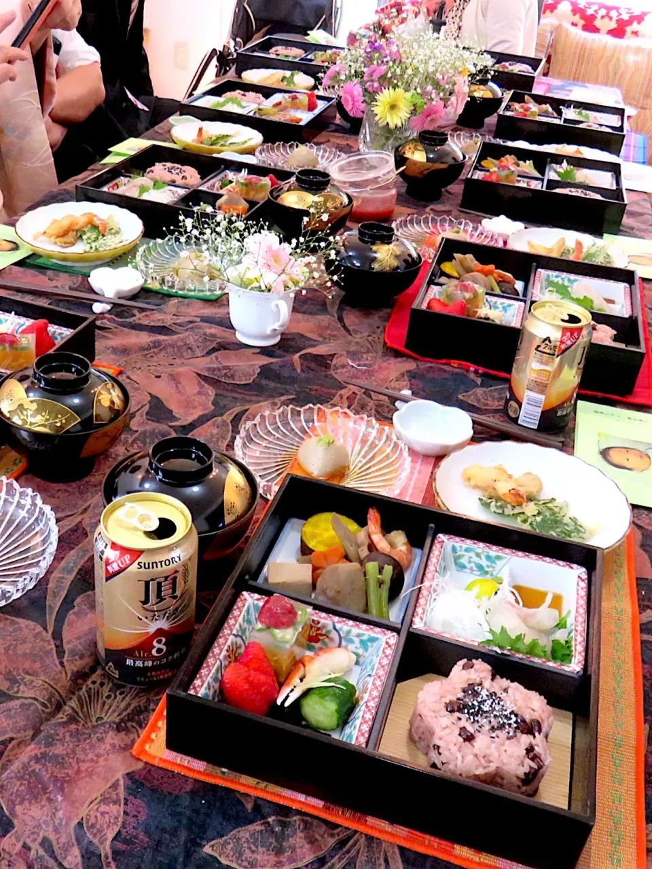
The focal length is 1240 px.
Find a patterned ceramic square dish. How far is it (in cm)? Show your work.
Pixel: (319, 637)
Opposite edges: (216, 641), (385, 673)
Apparent size = √((385 − 216)² + (673 − 641)²) = 172 px
True size ≈ 11.6 cm
Distance = focal length × true size / apparent size = 1240 × 11.6 / 172 = 83.6 cm
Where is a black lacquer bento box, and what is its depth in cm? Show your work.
Pixel: (506, 335)
Opposite edges: (413, 303), (642, 329)
Apparent size = √((642 − 413)² + (329 − 303)²) = 230 px
True size ≈ 22.6 cm
Distance = focal length × true size / apparent size = 1240 × 22.6 / 230 = 121.8 cm
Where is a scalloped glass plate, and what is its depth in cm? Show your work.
Pixel: (320, 421)
Opposite edges: (236, 437), (409, 458)
Apparent size = √((409 − 236)² + (458 − 437)²) = 174 px
True size ≈ 14.9 cm
Distance = focal length × true size / apparent size = 1240 × 14.9 / 174 = 106.2 cm
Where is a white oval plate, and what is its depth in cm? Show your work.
Pixel: (554, 478)
Opposite edges: (441, 465), (630, 508)
Apparent size = √((630 − 441)² + (508 − 465)²) = 194 px
True size ≈ 16.0 cm
Distance = focal length × true size / apparent size = 1240 × 16.0 / 194 = 102.3 cm
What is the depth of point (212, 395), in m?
1.132
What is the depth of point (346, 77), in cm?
166.5
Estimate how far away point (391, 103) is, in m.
1.588
